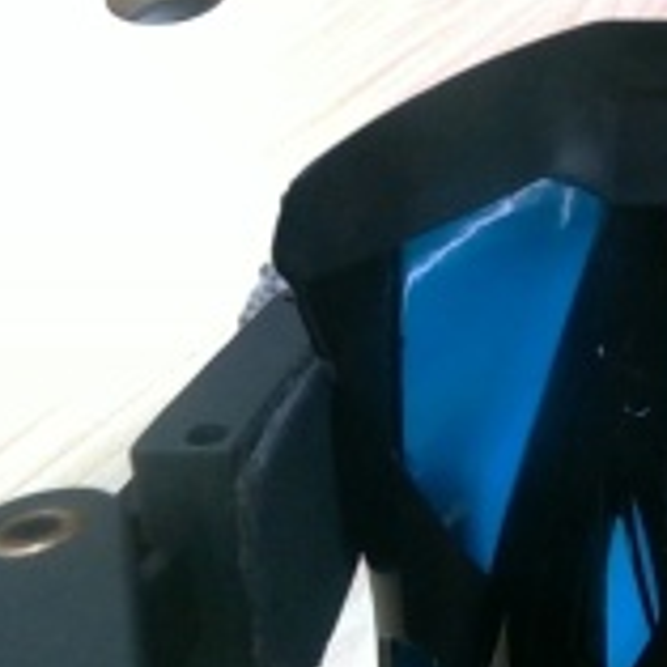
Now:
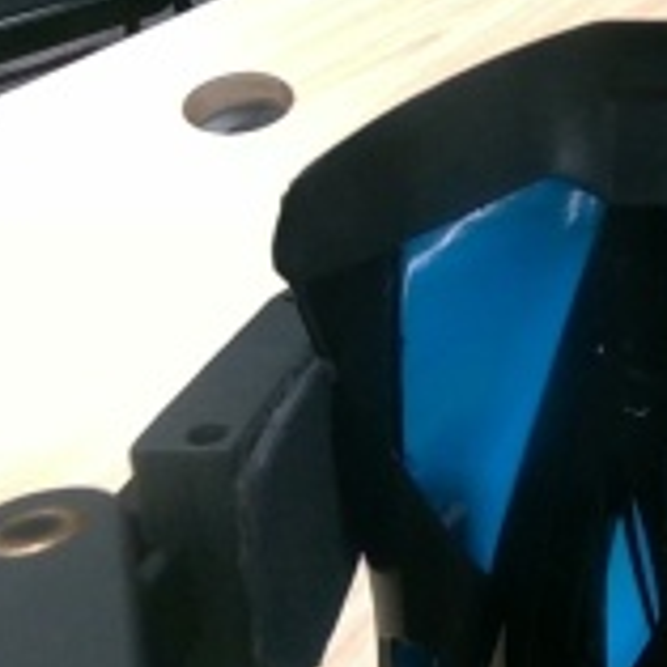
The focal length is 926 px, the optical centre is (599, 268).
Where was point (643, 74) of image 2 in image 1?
on the gripper
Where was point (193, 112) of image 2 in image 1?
[119, 5]
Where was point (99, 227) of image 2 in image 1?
[16, 124]
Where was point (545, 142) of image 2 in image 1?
on the gripper
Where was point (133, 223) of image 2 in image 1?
[54, 119]
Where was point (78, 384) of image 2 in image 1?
out of view
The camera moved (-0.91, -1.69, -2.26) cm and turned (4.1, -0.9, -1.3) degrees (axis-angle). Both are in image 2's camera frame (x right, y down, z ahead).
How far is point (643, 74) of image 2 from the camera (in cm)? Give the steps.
Match in image 1: it moves with the camera, so can't triangulate
Depth by eye ≈ 6.5 cm
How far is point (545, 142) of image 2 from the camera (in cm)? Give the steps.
Match in image 1: it moves with the camera, so can't triangulate
Depth by eye ≈ 6.7 cm
